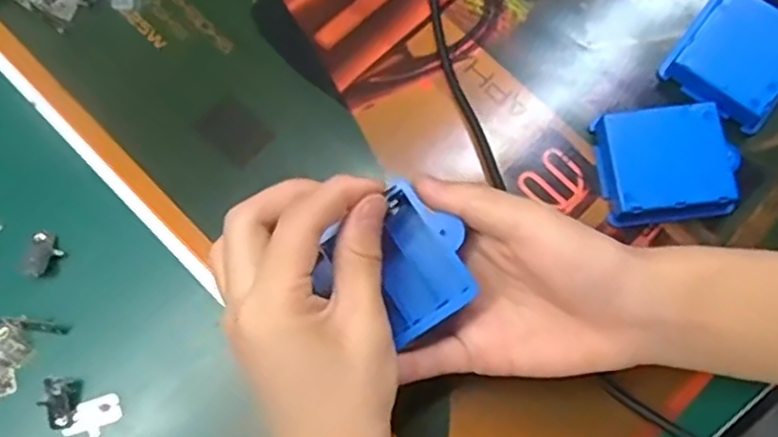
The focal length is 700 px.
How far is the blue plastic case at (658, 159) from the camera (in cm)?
38.8
